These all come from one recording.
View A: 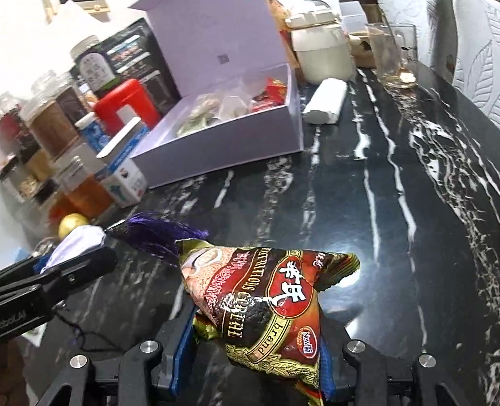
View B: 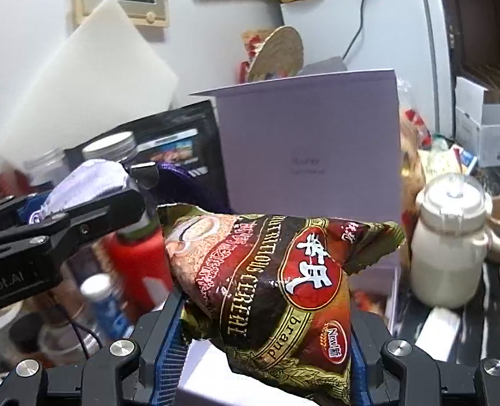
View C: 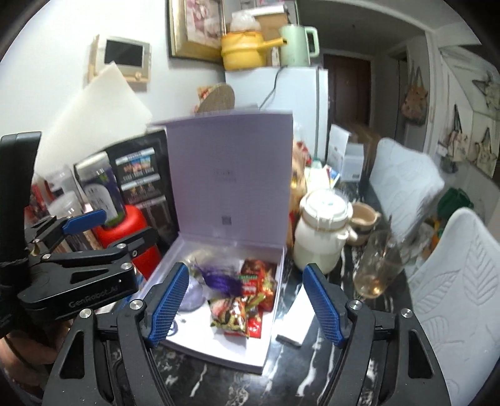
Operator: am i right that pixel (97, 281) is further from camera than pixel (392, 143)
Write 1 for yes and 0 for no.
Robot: 0
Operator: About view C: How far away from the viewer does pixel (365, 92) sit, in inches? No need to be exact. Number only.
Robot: 97
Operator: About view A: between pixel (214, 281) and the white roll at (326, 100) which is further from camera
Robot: white roll at (326, 100)
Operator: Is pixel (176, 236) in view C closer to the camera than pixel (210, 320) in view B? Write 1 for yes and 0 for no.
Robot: 0
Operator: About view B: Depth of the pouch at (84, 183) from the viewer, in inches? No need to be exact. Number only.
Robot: 7
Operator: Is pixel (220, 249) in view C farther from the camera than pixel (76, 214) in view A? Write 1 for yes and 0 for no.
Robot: 1
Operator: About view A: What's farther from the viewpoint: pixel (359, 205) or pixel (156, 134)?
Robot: pixel (156, 134)
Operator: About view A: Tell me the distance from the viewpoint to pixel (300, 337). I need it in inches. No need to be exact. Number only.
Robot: 3
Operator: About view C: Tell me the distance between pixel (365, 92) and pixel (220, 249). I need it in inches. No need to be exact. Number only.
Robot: 149
